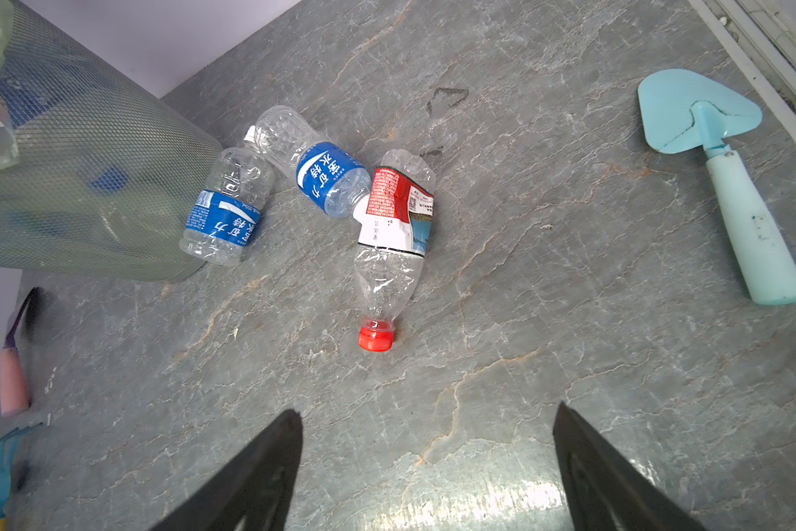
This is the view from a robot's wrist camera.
Input: When the pale blue trowel is dragged toward the photo's centre, which side of it leads, left or right?
Output: left
Input: Suppose the pale blue trowel is dragged straight away from the blue-labelled bottle at [327, 174]. Which way does it move in the camera's view, left or right?
Output: right
